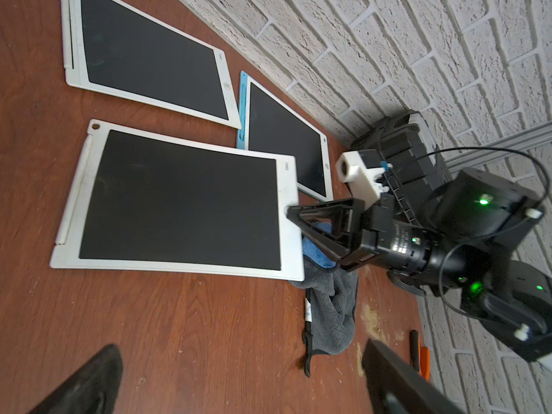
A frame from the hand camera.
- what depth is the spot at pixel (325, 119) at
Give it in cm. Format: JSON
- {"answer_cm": 71.4}
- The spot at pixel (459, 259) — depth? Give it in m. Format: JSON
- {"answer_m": 0.303}
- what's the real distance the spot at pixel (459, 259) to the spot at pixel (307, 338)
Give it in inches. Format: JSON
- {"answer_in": 9.4}
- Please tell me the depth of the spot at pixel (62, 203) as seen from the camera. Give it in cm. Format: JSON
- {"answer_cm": 22.4}
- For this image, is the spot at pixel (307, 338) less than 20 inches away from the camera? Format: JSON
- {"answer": true}
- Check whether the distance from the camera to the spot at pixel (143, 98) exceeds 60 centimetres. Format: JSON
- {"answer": false}
